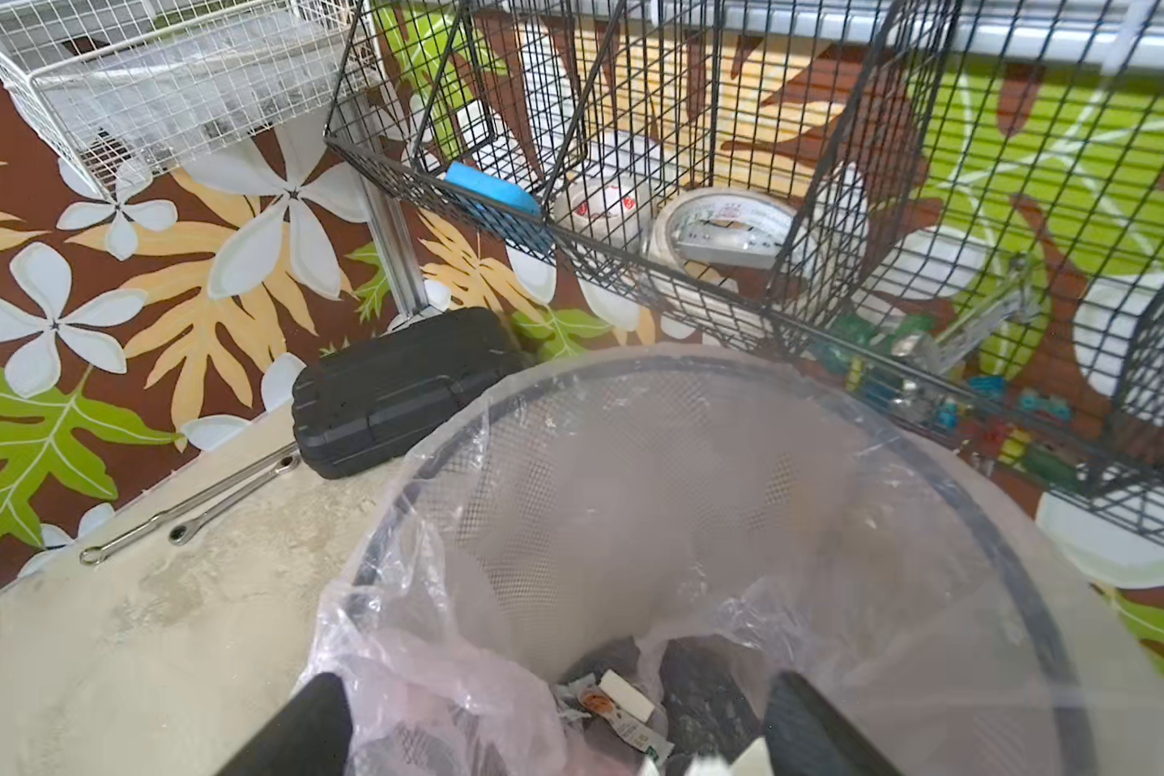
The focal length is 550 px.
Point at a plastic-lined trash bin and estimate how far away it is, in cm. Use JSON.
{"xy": [657, 497], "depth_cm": 31.0}
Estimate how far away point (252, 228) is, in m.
0.65
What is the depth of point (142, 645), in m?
0.49
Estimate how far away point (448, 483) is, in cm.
23.6
